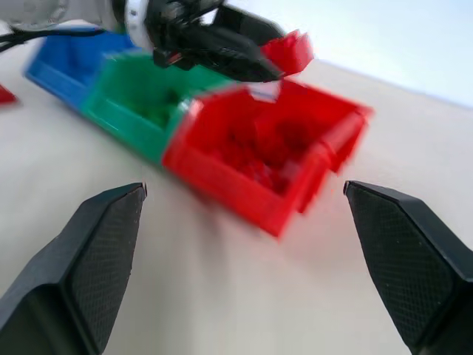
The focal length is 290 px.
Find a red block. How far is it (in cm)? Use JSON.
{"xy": [235, 148], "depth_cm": 30.1}
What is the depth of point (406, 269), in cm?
6.9
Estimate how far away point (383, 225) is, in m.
0.079
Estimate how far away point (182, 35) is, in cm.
21.1
